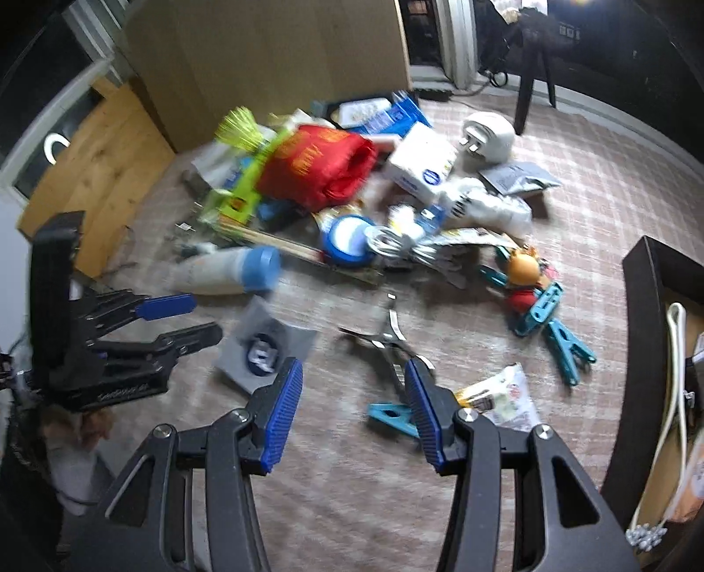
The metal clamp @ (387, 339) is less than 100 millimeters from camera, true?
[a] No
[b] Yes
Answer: [a] No
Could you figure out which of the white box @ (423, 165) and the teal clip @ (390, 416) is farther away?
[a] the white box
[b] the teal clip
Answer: [a] the white box
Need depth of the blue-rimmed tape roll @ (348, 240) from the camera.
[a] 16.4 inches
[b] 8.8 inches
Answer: [b] 8.8 inches
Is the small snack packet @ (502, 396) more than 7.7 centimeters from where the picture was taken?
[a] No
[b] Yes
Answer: [b] Yes
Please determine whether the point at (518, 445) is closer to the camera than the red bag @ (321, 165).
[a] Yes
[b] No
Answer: [a] Yes
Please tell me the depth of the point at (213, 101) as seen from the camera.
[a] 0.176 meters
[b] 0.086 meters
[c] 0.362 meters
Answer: [c] 0.362 meters
